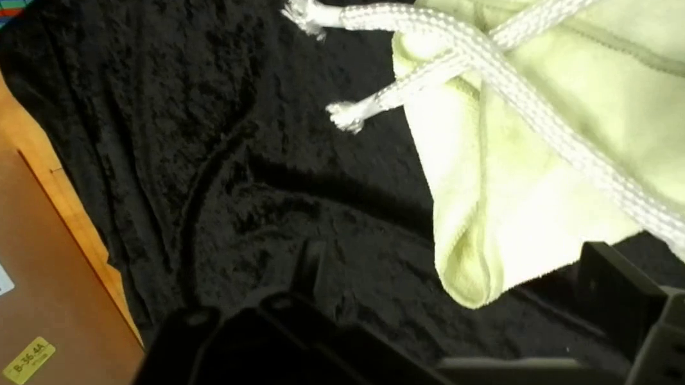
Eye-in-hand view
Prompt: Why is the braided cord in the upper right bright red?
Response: The braided cord is white, not red.

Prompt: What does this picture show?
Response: A pale yellow-green cloth item with a white braided cord lies on crushed black fabric, with dark gripper parts along the bottom edge and a brown surface at the left.

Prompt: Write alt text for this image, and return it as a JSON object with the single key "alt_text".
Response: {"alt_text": "Wrist-camera view of a pale yellow-green cloth and a white braided cord on crushed black fabric"}

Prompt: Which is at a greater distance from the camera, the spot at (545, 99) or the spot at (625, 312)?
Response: the spot at (545, 99)

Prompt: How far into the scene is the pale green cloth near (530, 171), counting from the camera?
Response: 22.3 cm

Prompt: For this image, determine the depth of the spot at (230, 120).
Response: 36.9 cm

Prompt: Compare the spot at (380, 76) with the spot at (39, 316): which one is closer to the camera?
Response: the spot at (380, 76)

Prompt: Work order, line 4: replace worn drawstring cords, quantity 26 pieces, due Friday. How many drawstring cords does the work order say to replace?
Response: The work order calls for 26 pieces.

